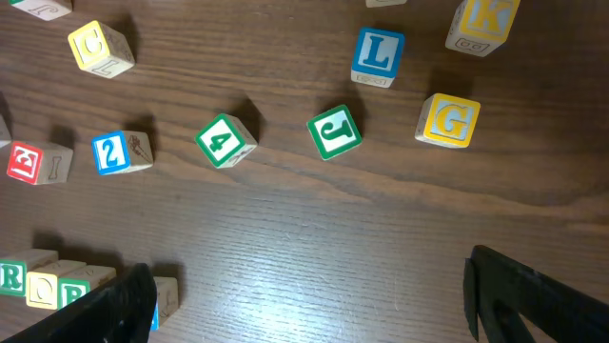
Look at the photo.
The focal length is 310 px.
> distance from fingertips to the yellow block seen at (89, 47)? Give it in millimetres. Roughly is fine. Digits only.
256
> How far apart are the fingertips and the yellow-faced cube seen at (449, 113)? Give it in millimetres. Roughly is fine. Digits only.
164
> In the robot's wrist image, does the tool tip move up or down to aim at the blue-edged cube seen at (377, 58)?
up
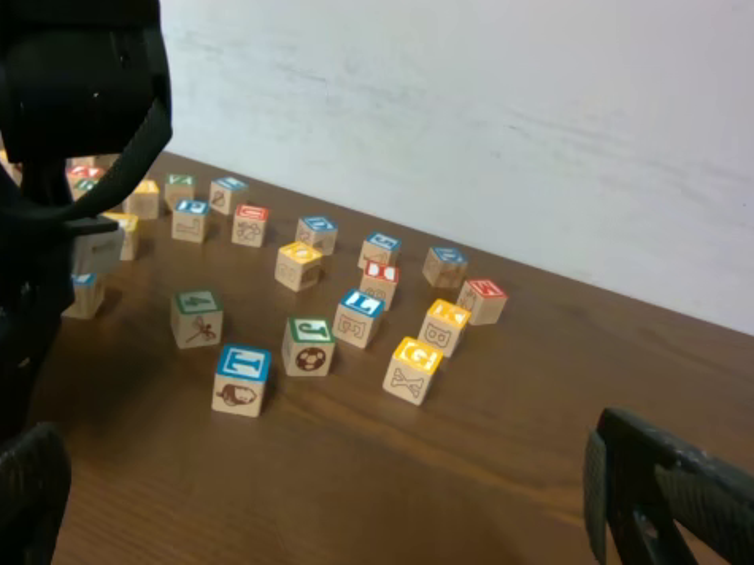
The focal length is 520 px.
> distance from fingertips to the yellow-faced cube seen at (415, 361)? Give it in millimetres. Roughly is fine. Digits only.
272
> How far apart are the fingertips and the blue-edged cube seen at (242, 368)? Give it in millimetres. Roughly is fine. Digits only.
227
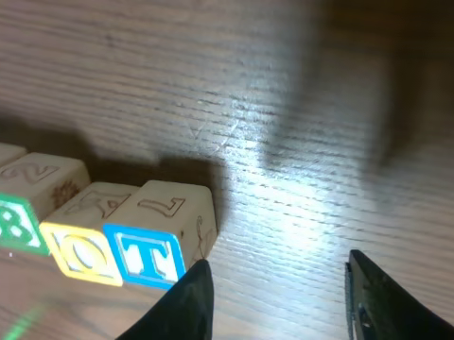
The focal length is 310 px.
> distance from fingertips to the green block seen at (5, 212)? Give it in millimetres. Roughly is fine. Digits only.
103
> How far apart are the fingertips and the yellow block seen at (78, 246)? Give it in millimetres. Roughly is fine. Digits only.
75
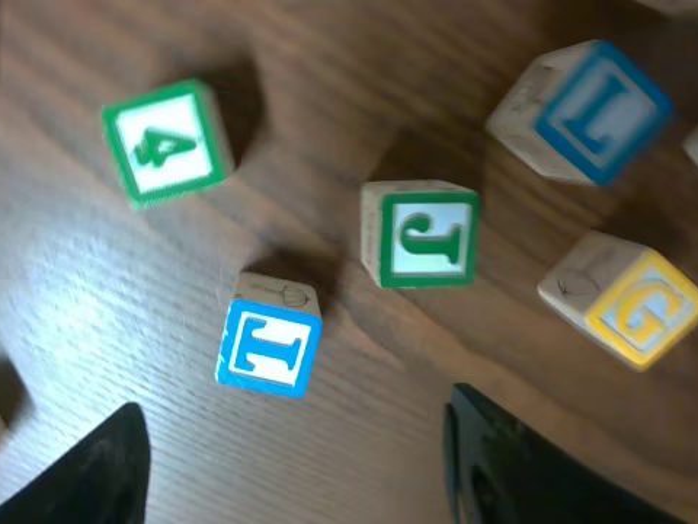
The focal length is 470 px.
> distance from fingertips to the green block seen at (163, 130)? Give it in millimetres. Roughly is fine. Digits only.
90
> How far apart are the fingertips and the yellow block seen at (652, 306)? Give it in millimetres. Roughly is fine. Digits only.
135
